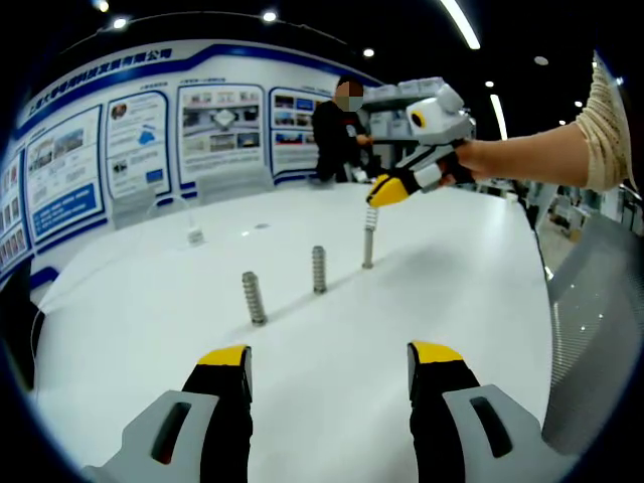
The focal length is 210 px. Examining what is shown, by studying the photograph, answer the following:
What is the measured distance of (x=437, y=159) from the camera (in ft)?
0.714

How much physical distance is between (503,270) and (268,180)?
3.766 ft

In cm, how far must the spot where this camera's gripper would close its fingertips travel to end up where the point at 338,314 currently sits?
10.3

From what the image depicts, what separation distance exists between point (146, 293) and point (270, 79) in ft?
8.287

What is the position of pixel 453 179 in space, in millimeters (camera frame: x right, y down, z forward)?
(200, -105, 281)

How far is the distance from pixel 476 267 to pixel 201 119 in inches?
90.21

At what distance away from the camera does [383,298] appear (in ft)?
0.783

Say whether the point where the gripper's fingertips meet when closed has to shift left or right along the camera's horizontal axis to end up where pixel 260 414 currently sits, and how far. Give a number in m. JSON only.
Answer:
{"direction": "left", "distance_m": 0.050}

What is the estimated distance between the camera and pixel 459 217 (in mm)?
588

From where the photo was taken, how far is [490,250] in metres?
0.351

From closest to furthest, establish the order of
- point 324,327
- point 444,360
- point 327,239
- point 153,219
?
point 444,360
point 324,327
point 327,239
point 153,219

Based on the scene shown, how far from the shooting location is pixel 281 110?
2041mm

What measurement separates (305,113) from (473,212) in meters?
2.322

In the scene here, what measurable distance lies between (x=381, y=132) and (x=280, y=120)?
1.355 metres

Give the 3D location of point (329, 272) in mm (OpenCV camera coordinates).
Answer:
(5, 36, 302)

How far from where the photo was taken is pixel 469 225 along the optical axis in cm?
50.6

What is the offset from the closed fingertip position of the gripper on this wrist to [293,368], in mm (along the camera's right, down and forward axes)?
(-30, 41, 37)

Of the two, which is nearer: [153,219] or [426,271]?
[426,271]

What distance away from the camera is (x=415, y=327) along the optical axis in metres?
0.190

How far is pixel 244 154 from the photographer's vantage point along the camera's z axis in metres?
1.969

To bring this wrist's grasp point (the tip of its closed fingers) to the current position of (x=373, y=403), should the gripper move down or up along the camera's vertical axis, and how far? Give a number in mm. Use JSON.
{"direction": "down", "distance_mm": 53}

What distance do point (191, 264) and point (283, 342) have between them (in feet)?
0.831

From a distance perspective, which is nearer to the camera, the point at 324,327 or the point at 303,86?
the point at 324,327

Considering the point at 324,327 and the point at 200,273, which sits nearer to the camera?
the point at 324,327

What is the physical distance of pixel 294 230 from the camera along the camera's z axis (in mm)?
475

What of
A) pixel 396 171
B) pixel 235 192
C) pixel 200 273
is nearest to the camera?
pixel 396 171

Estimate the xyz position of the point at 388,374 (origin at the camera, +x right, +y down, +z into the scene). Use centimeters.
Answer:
(5.0, 10.1, 14.2)
